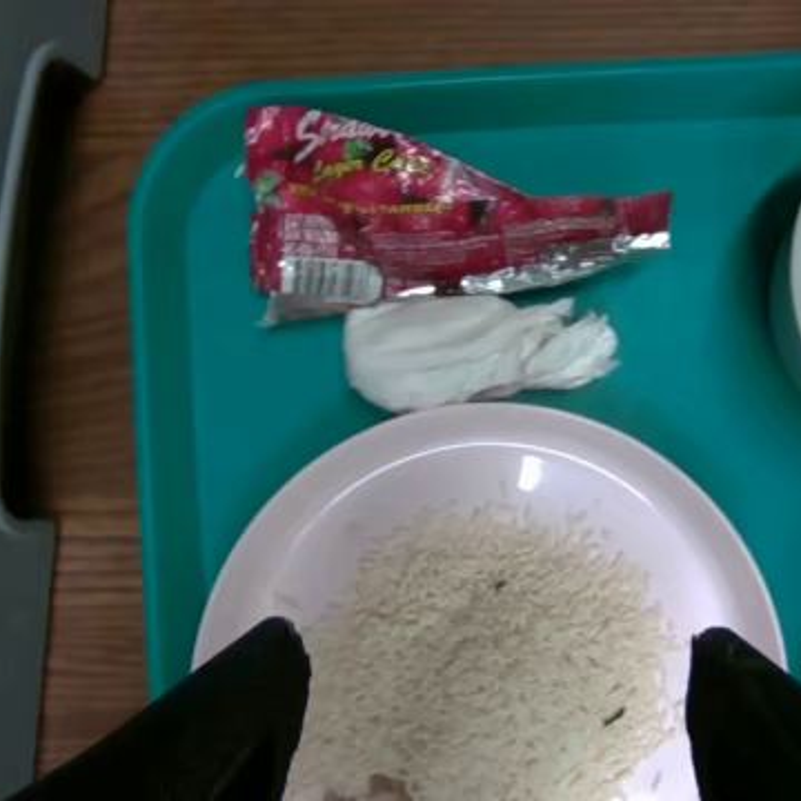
(1) Quick one: fingertip distance to the flat white plate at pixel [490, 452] in inches?
Solution: 5.4 in.
(2) Quick one: fingertip distance to the crinkled red wrapper in inches?
Solution: 6.0 in.
(3) Quick one: fingertip distance to the crumpled white tissue in inches?
Solution: 5.3 in.
